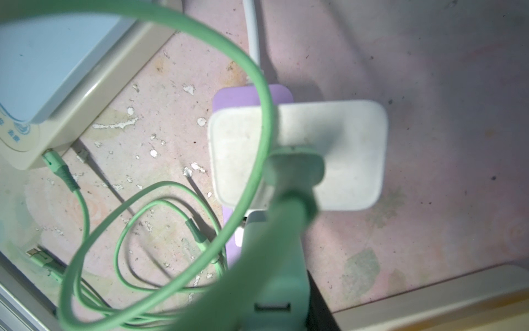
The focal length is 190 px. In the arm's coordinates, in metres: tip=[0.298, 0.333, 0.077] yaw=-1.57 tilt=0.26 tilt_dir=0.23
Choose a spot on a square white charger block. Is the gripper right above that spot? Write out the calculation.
Square white charger block: at (355, 175)
Where the gripper would land: (272, 218)
Error right in the picture ≈ 0.029 m
Error up in the picture ≈ 0.056 m
Picture right, in the arm's axes = (cos(yaw), sin(yaw)) = (cos(-1.57), sin(-1.57)) = (0.001, -1.000)
Picture up, in the arm's axes = (-sin(yaw), cos(yaw)) = (1.000, 0.001)
Move = error right · picture right + error up · picture up = 0.029 · (0.001, -1.000) + 0.056 · (1.000, 0.001) = (0.056, -0.029) m
Target = tip + move = (0.298, 0.333) + (0.056, -0.029) = (0.354, 0.304) m
Distance to move = √(0.056² + (-0.029)²) = 0.063 m
Lined up (within 0.02 m)? 0.063 ≥ 0.02, so no
